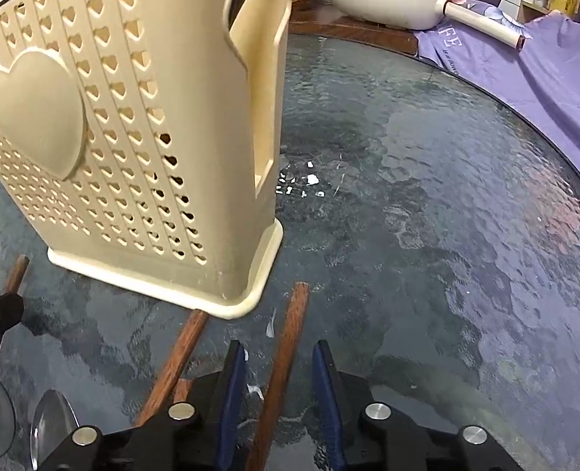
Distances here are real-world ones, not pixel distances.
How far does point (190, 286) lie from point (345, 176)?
5.00 inches

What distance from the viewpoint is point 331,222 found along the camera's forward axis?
18.3 cm

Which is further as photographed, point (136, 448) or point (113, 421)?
point (113, 421)

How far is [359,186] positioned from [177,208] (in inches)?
5.44

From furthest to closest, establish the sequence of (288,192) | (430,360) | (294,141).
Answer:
(294,141)
(288,192)
(430,360)

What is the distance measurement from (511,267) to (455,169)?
93mm

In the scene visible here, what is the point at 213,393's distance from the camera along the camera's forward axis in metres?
0.082

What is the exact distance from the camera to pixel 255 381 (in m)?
0.122

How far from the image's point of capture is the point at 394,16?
54.9cm

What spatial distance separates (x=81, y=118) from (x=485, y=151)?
0.991 feet

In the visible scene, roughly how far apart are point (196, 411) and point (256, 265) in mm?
80

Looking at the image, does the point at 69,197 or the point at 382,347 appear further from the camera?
the point at 382,347

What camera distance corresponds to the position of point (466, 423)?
0.355 feet

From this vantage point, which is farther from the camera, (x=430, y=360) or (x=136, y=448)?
(x=430, y=360)

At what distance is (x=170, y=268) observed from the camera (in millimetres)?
125

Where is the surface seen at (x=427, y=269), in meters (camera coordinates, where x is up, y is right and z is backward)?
(-0.017, 0.074, -0.163)

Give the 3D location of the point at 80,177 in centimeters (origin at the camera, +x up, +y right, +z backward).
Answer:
(2.1, -7.0, -9.2)

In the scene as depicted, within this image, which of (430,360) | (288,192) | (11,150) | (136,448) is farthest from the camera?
(288,192)

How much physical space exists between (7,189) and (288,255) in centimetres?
15.0

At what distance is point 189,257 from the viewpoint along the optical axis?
114mm

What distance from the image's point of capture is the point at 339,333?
13.8 centimetres

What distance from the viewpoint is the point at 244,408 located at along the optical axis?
114mm

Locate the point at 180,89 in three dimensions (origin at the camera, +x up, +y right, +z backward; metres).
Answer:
(0.032, -0.023, -0.062)
